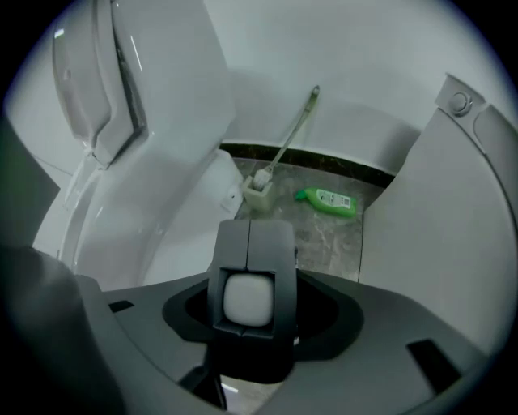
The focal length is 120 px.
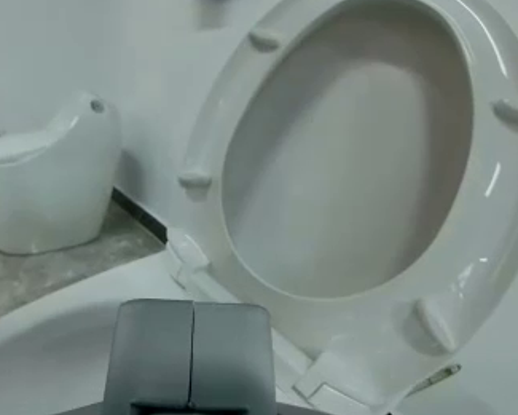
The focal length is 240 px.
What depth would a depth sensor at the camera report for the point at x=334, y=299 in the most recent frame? 191 mm.
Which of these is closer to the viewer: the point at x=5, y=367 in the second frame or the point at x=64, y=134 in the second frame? The point at x=5, y=367 in the second frame.
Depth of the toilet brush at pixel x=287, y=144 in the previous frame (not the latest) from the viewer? 355 mm.
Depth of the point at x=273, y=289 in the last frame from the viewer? 219 mm.
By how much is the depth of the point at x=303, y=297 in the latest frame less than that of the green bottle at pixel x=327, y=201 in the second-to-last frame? 192 mm.
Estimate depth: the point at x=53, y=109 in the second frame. 1121 mm.
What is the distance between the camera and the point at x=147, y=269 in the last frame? 311 mm.
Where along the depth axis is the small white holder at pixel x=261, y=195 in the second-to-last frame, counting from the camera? 361 mm.
